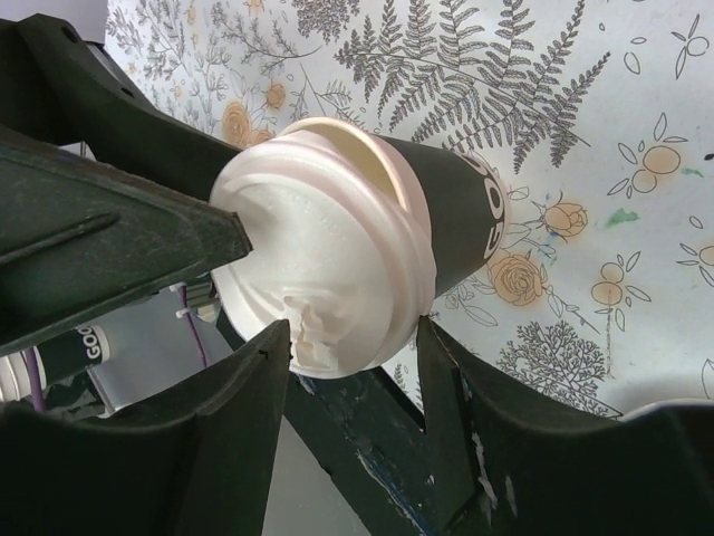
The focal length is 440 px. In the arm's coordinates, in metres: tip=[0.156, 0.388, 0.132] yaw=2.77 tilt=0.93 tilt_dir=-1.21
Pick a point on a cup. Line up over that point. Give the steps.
Cup: at (365, 223)
Going straight down, the gripper lands at: (353, 329)
Gap right in the picture ≈ 0.009 m
Gap up in the picture ≈ 0.037 m
Picture right, in the arm's axes = (cos(yaw), sin(yaw)) = (cos(2.77), sin(2.77)) = (-0.932, 0.363)
Picture up, in the arm's axes = (-sin(yaw), cos(yaw)) = (-0.363, -0.932)
Move = gap right × picture right + gap up × picture up = 0.009 × (-0.932, 0.363) + 0.037 × (-0.363, -0.932) = (-0.022, -0.031) m
Target = tip + move = (0.156, 0.388) + (-0.022, -0.031) = (0.134, 0.357) m
Distance to move = √((-0.022)² + (-0.031)²) = 0.038 m
Lined up already (within 0.02 m)? 0.038 ≥ 0.02, so no
